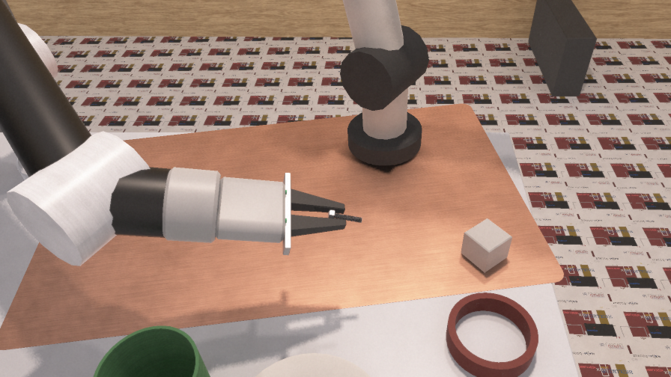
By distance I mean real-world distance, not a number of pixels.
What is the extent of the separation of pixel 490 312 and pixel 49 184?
46.0 centimetres

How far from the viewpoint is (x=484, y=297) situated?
553 millimetres

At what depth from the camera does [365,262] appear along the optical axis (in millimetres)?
631

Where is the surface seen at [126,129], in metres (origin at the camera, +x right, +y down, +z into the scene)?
(-0.987, -0.278, 2.378)

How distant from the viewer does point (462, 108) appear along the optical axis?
2.851ft

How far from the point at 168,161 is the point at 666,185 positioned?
1855 mm

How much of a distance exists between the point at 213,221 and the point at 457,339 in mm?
274

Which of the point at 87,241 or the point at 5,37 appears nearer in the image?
the point at 87,241

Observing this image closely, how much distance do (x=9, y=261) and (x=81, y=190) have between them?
34.9cm

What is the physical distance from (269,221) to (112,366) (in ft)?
0.607

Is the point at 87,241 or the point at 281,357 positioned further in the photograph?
the point at 281,357

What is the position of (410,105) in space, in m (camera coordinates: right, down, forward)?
(0.357, -0.392, 2.384)

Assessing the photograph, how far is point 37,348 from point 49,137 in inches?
10.62

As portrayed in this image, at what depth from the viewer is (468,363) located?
506 millimetres

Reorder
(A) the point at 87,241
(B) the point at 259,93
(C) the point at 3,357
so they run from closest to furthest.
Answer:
1. (A) the point at 87,241
2. (C) the point at 3,357
3. (B) the point at 259,93

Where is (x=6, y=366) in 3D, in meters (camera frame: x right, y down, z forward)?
(-0.361, 0.196, 0.552)

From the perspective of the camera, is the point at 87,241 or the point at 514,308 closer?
the point at 87,241

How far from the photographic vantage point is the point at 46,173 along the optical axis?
421 mm

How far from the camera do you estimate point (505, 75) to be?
2.533 meters

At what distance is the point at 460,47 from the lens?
9.136 ft

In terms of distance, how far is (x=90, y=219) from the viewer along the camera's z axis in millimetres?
419

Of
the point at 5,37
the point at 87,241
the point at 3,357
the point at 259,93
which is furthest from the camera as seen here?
the point at 259,93

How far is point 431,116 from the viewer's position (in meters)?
0.858
